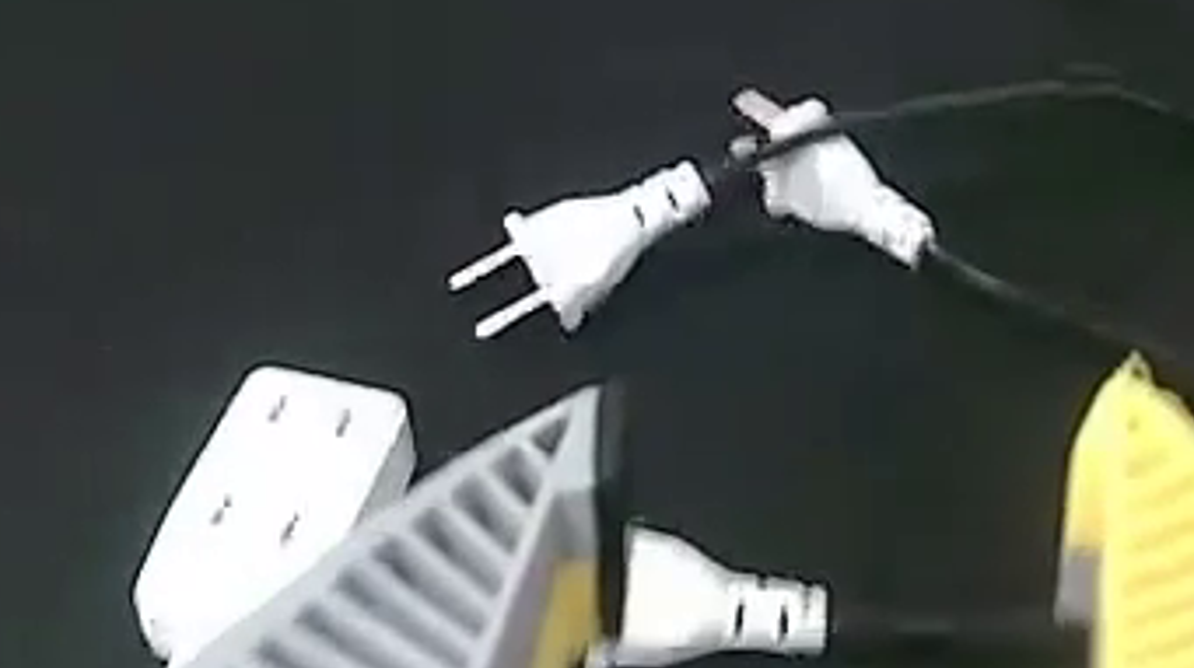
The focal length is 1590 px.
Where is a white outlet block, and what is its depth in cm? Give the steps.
Pixel: (302, 452)
Endpoints: (136, 581), (382, 391)
Apparent span = √((382 − 136)² + (581 − 391)²) = 311 px
True span ≈ 4.9 cm
Depth = focal length × true span / apparent span = 1590 × 4.9 / 311 = 25.1 cm
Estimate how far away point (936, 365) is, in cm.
30.2
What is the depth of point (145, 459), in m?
0.281
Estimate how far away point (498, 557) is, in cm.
10.6
